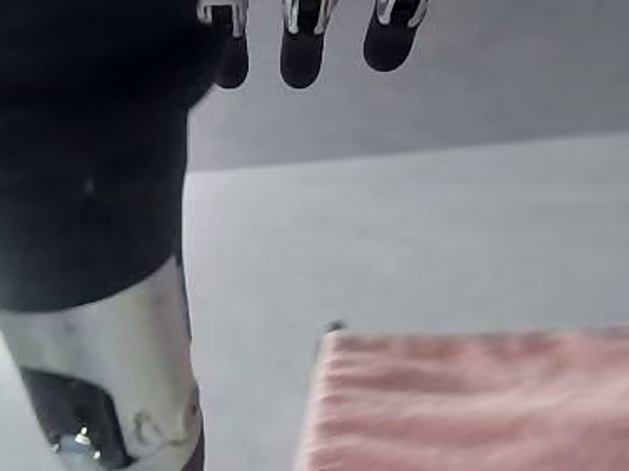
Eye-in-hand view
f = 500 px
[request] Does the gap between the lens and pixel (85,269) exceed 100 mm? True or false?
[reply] false
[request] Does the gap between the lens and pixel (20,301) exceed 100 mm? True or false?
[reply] false
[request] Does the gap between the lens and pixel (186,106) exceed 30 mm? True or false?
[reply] true
